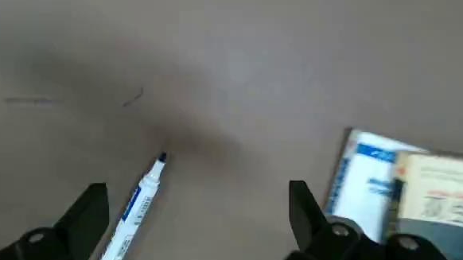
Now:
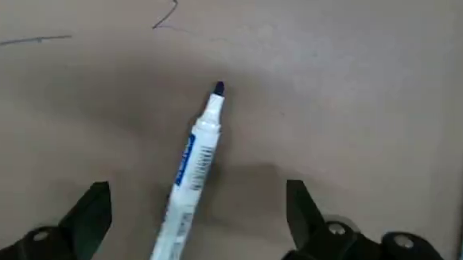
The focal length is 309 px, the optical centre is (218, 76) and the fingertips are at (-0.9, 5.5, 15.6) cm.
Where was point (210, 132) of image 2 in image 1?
[151, 187]
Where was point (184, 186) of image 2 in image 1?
[127, 222]
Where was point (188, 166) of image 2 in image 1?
[132, 208]
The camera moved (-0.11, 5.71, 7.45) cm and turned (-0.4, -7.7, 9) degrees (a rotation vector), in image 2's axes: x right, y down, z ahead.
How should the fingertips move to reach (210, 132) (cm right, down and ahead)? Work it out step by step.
Same point in image 1: (151, 187)
Lens distortion: small
With the camera's turn undone = (151, 187) rotated by (0.4, 7.7, -9) degrees = (211, 189)
Parallax in y = 189 − 132 = 57 px
Pixels from centre = 189 − 76 = 113 px
Depth = (focal length × move down − pixels from centre × move ahead) / parallax = (309 × 5.71 − 113 × 7.45) / 57 = (1764.39 − 841.85) / 57 = 922.54 / 57 = 16.2 cm
Right of the camera = (x − centre x) × depth / focal length = (210 − 218) × 16.2 / 309 = -0.4 cm
Down from the camera = (y − centre y) × depth / focal length = (132 − 76) × 16.2 / 309 = 2.9 cm
Offset = (right, down, depth) − fingertips = (-0.4, 2.9, 16.2) − (-0.9, 5.5, 15.6) = (0.5, -2.6, 0.6) cm
Between the fingers? no
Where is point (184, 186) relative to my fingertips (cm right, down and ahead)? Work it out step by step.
Same point in image 1: (127, 222)
Lens distortion: small
With the camera's turn undone = (127, 222) rotated by (0.4, 7.7, -9) degrees = (194, 225)
Parallax in y = 225 − 186 = 39 px
Pixels from centre = 225 − 76 = 149 px
Depth = (focal length × move down − pixels from centre × move ahead) / parallax = (309 × 5.71 − 149 × 7.45) / 39 = (1764.39 − 1110.05) / 39 = 654.34 / 39 = 16.8 cm
Right of the camera = (x − centre x) × depth / focal length = (184 − 218) × 16.8 / 309 = -1.8 cm
Down from the camera = (y − centre y) × depth / focal length = (186 − 76) × 16.8 / 309 = 6.0 cm
Offset = (right, down, depth) − fingertips = (-1.8, 6.0, 16.8) − (-0.9, 5.5, 15.6) = (-0.9, 0.5, 1.2) cm
Between the fingers? maybe
